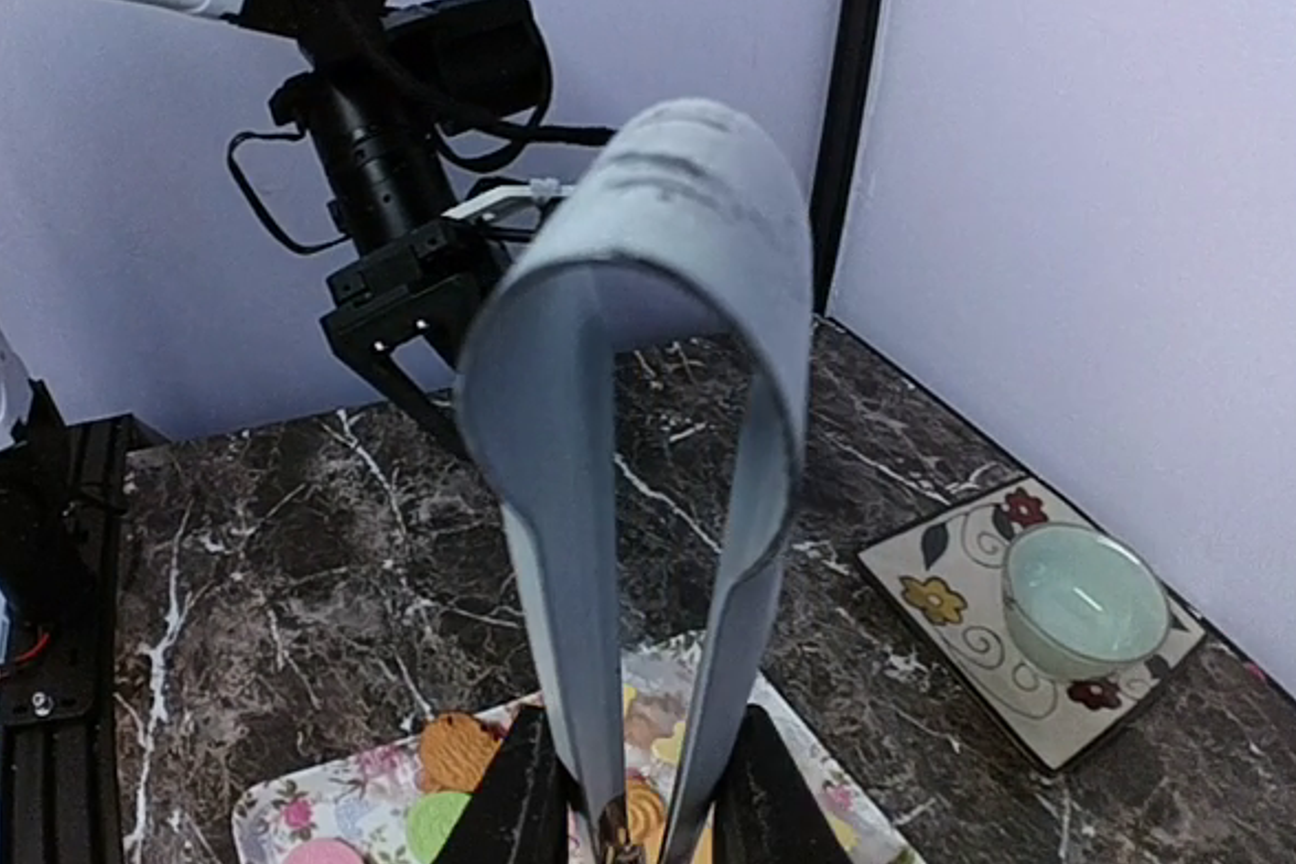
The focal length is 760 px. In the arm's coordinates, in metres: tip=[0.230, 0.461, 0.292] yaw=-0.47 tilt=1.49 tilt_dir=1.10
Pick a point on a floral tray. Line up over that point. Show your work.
Floral tray: at (353, 798)
Where the gripper would land: below the image
Offset right in the image ≈ -0.119 m
Offset up in the image ≈ 0.109 m
Image right, in the arm's axes = (cos(yaw), sin(yaw)) = (cos(-0.47), sin(-0.47)) = (0.892, -0.453)
Image up, in the arm's axes = (-sin(yaw), cos(yaw)) = (0.453, 0.892)
Move = offset right * image right + offset up * image up = -0.119 * (0.892, -0.453) + 0.109 * (0.453, 0.892) = (-0.057, 0.151) m
Goal = tip + move = (0.230, 0.461) + (-0.057, 0.151) = (0.173, 0.612) m
Length of the move = sqrt((-0.057)^2 + 0.151^2) = 0.161 m
Lined up to begin with (within 0.02 m)? 0.161 >= 0.02, so no
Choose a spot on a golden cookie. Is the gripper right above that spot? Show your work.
Golden cookie: at (455, 743)
Where the gripper would land: below the image
Offset right in the image ≈ -0.069 m
Offset up in the image ≈ 0.141 m
Image right, in the arm's axes = (cos(yaw), sin(yaw)) = (cos(-0.47), sin(-0.47)) = (0.892, -0.453)
Image up, in the arm's axes = (-sin(yaw), cos(yaw)) = (0.453, 0.892)
Move = offset right * image right + offset up * image up = -0.069 * (0.892, -0.453) + 0.141 * (0.453, 0.892) = (0.002, 0.157) m
Goal = tip + move = (0.230, 0.461) + (0.002, 0.157) = (0.232, 0.618) m
Length of the move = sqrt(0.002^2 + 0.157^2) = 0.157 m
Lined up (within 0.02 m)? 0.157 >= 0.02, so no
